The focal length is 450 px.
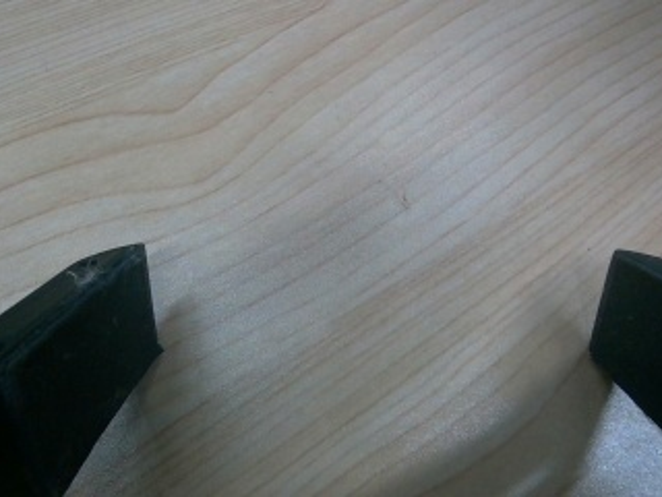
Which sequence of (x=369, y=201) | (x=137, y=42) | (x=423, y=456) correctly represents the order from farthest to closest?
(x=137, y=42) > (x=369, y=201) > (x=423, y=456)

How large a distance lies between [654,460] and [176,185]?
12.0 centimetres

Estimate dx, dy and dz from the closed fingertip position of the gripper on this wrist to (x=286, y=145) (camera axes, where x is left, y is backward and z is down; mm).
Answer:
(22, -4, -33)

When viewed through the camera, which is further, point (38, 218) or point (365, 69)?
point (365, 69)

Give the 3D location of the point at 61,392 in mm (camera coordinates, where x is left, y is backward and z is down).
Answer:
(37, -61, 20)

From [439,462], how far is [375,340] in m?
0.027

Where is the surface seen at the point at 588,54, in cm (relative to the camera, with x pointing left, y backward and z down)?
(-7.7, -13.2, -5.8)

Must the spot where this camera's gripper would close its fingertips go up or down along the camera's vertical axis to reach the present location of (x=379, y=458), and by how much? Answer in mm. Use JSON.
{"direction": "down", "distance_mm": 35}

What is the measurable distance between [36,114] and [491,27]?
0.439 ft

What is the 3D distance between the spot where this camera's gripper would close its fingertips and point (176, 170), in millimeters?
56

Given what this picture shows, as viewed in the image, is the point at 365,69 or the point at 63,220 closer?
the point at 63,220

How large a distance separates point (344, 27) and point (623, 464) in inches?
5.15

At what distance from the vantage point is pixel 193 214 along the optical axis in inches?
4.27

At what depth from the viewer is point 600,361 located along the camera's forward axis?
94 millimetres

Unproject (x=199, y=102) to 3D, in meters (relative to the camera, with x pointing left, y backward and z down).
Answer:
(0.036, -0.123, -0.040)

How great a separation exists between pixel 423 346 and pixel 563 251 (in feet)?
0.138

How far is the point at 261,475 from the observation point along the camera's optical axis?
3.36 inches

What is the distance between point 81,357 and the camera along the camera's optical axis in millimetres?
65

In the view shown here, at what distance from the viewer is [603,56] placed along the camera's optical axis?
13.2 cm

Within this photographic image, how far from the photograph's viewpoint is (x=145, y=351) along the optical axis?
0.085 metres

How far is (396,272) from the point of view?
10.3 centimetres

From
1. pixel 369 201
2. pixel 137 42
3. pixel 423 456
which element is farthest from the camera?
pixel 137 42

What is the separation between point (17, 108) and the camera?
121 millimetres

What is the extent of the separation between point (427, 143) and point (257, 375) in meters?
0.072

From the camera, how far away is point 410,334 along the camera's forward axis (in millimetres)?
97

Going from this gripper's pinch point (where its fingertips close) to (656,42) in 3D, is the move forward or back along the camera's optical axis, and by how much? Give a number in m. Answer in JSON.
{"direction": "forward", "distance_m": 0.022}

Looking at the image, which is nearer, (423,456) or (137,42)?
(423,456)
